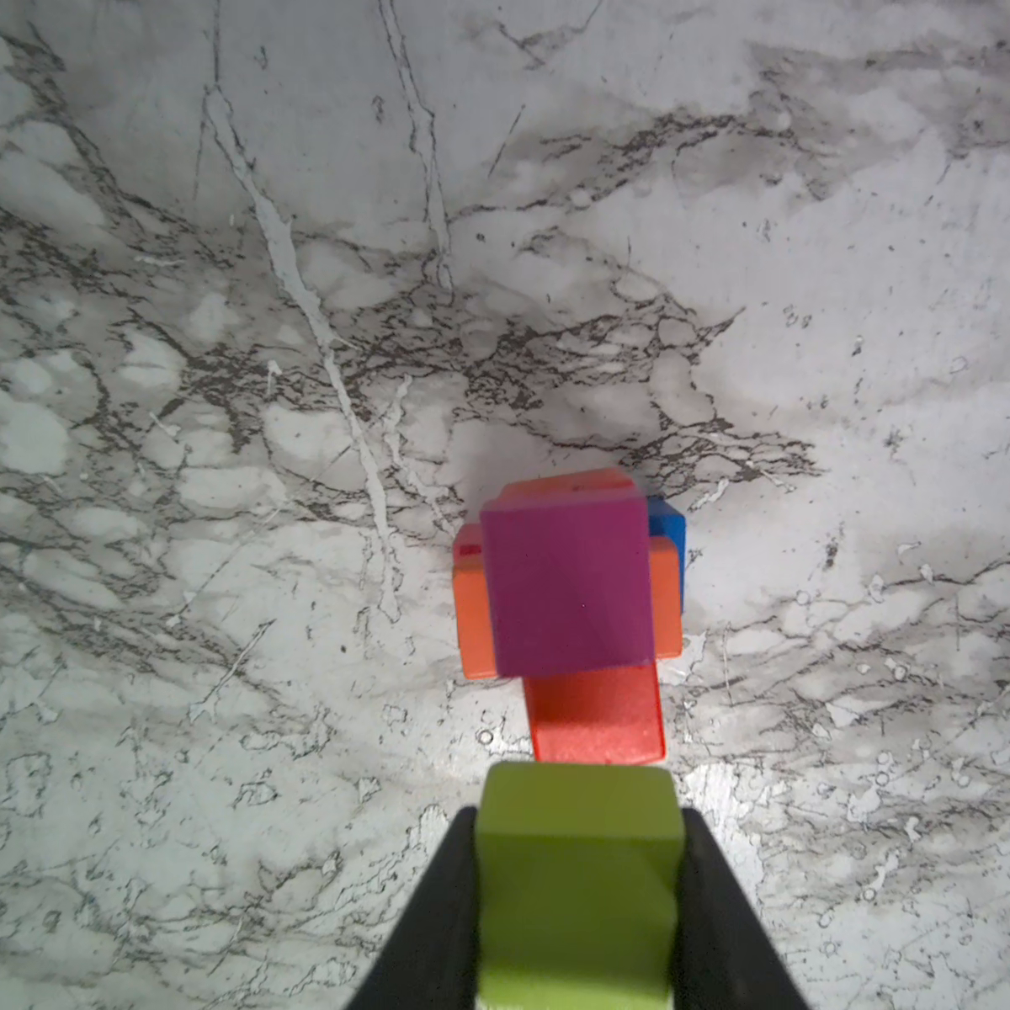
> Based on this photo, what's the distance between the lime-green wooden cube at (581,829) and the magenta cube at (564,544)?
4.2cm
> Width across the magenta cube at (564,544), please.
2.9cm
